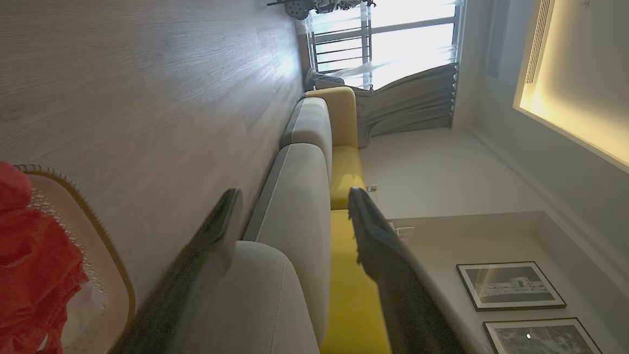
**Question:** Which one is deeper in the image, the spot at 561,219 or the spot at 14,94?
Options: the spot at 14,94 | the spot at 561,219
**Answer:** the spot at 561,219

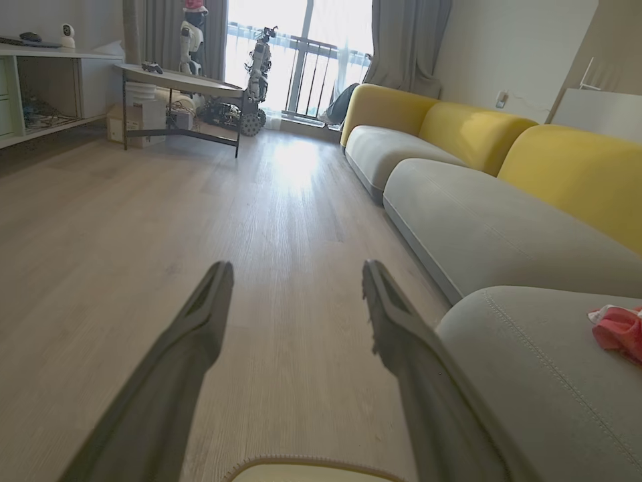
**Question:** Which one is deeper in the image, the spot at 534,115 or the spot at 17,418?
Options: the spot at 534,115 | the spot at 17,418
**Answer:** the spot at 534,115

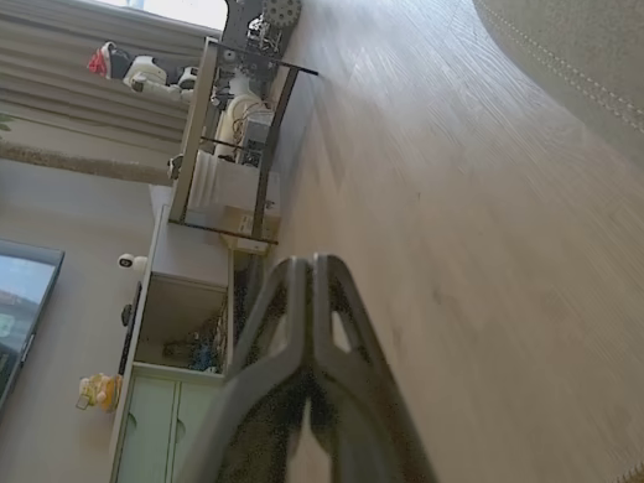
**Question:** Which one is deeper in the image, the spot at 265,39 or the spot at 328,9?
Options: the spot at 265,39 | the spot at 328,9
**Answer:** the spot at 265,39

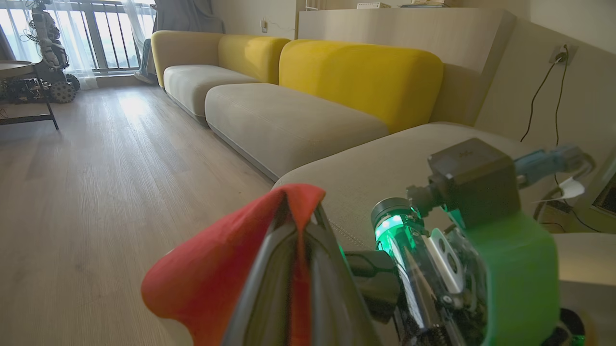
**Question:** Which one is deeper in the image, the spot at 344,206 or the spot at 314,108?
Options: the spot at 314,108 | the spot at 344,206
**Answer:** the spot at 314,108

